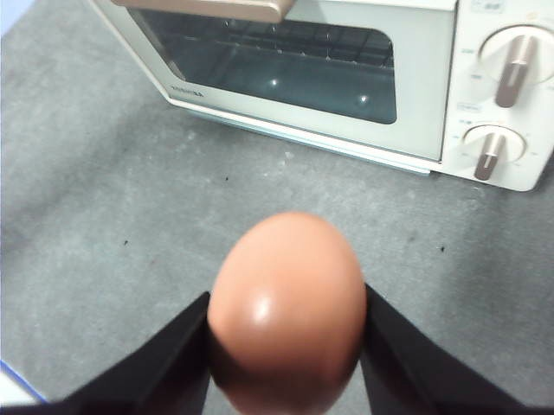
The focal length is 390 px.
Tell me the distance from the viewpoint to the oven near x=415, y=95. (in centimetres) Depth: 25.3 cm.
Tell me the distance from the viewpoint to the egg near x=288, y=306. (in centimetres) Depth: 8.7 cm.
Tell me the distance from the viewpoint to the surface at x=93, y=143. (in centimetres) Depth: 48.5 cm.
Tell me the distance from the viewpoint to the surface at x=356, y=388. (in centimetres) Depth: 28.5 cm.
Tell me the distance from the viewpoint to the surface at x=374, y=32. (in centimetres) Depth: 25.0 cm.
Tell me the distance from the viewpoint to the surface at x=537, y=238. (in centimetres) Depth: 29.6 cm.
